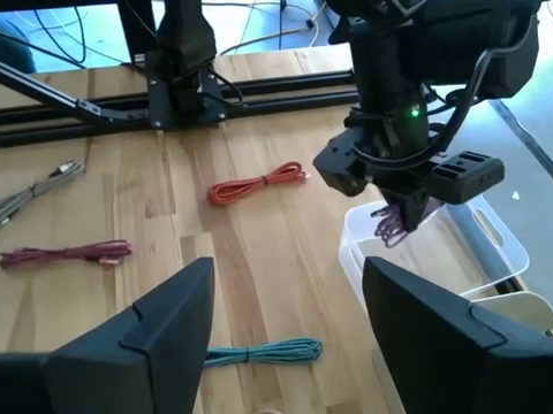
Prompt: is point 423,119 nearer to camera compared to point 293,207
Response: Yes

Prompt: Distance of point 262,188 from the lens (cm)? No need to be exact.
Response: 58 cm

Prompt: What is the depth value of point 96,273 (cm)? No need to be exact.
Response: 48 cm

Prompt: Which is closest to the camera between point 15,327 and point 497,155?
Response: Point 15,327

Prompt: What distance is point 133,24 from the camera at (cm)? No need to be exact.
Response: 87 cm

Prompt: how far is it point 133,24 to point 423,119
(in cm) No need to be exact.
Response: 80 cm

Prompt: How far do you reckon point 497,155 is from point 96,273 (cm)? No need to be exact.
Response: 195 cm

